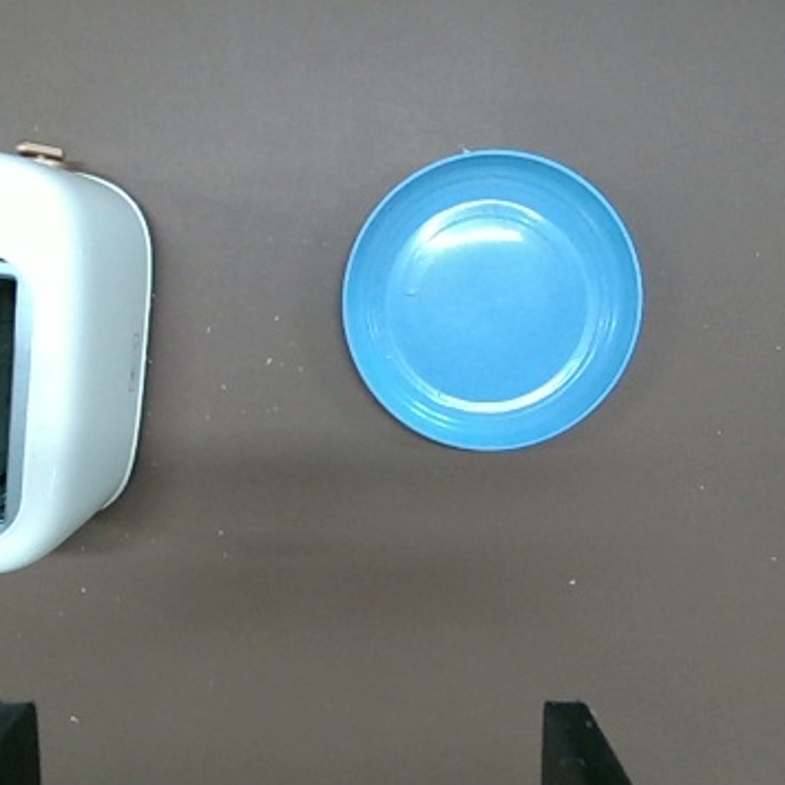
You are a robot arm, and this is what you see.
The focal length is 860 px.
If the image were cropped to keep only x >= width / 2, would the toaster be cut out?
Answer:
yes
I want to add a text label beside the toaster on its side away from the gripper. Should it go to the right or left of the toaster?
Answer:
left
